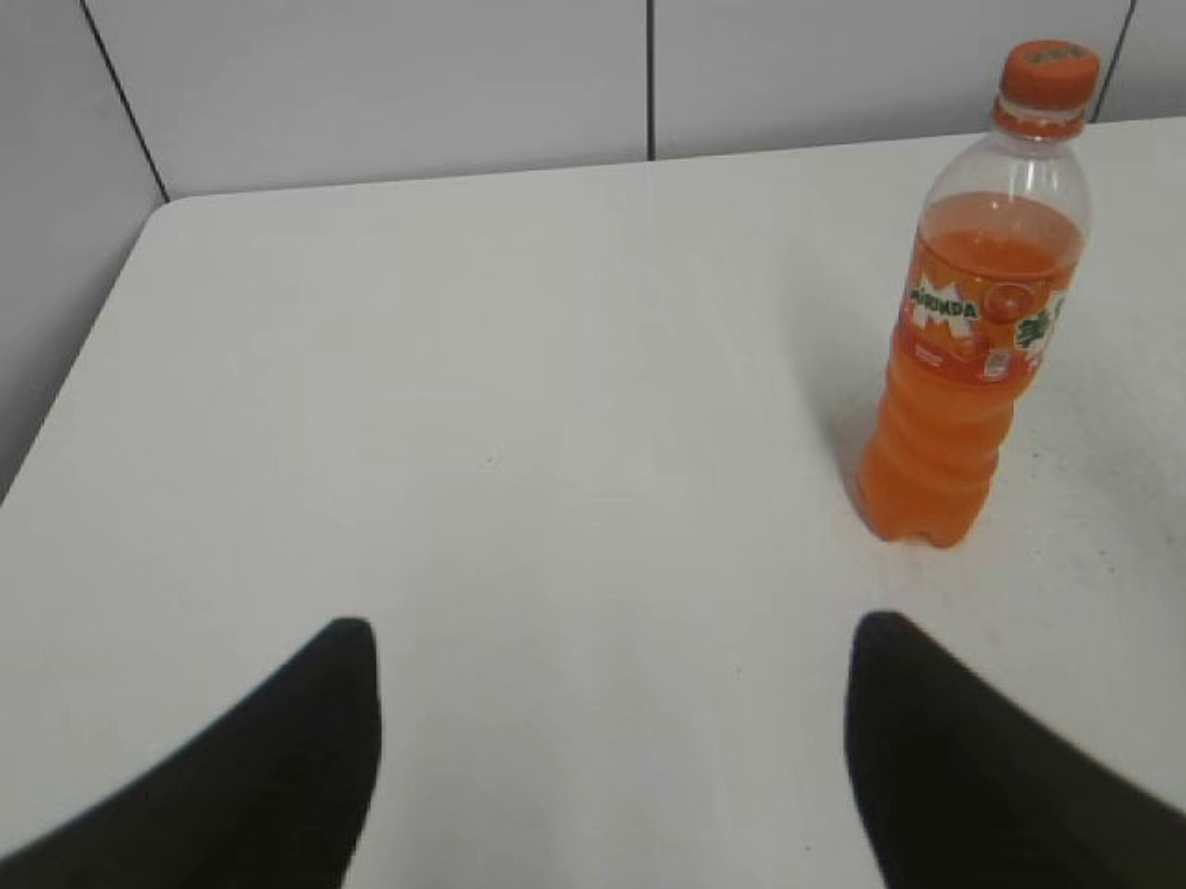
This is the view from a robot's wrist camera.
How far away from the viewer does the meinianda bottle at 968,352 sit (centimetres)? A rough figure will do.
37 centimetres
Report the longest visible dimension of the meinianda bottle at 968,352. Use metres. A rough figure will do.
0.23 metres
